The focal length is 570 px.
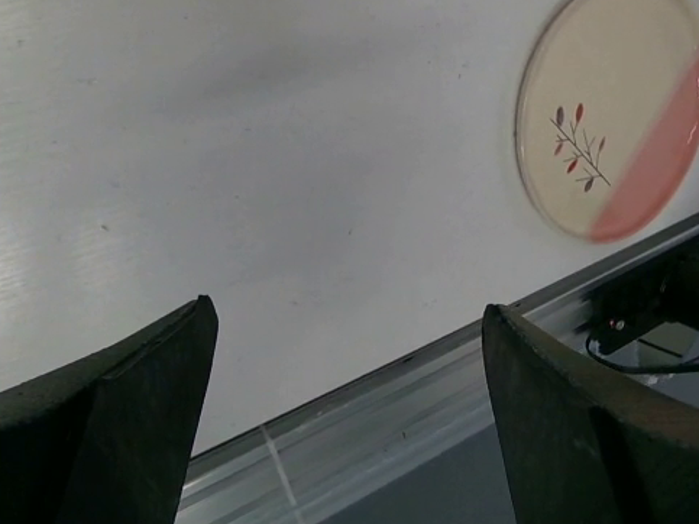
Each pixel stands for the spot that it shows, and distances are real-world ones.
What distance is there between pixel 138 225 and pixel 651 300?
1.495ft

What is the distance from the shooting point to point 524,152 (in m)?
0.414

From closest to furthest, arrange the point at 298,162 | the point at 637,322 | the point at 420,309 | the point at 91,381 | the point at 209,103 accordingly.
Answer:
the point at 91,381, the point at 209,103, the point at 298,162, the point at 420,309, the point at 637,322

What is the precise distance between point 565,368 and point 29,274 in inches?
11.57

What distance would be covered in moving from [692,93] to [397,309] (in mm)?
322

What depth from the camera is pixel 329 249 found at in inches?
14.79

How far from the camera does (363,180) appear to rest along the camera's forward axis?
1.218ft

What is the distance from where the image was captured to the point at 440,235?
411mm

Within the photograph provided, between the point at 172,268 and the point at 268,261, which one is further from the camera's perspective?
the point at 268,261

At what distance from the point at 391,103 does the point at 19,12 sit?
0.207 metres

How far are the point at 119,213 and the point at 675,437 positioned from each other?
11.95 inches

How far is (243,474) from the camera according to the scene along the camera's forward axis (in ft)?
1.310

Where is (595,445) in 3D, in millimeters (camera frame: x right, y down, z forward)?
(33, 24, 75)

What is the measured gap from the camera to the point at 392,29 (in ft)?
1.141

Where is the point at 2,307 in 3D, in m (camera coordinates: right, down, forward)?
(-0.183, 0.024, 0.304)

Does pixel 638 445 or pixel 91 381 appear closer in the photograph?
pixel 638 445

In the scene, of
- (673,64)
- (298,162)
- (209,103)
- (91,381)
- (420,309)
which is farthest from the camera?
(673,64)

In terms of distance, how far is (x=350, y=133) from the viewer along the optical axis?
1.172ft

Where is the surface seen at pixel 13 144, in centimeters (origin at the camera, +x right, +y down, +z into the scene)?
(-16.6, -5.9, 28.3)

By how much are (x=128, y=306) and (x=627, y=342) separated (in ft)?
1.448

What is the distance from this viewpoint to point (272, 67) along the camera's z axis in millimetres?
325

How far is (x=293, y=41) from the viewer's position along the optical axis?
0.325 meters

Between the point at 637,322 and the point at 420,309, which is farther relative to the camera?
the point at 637,322
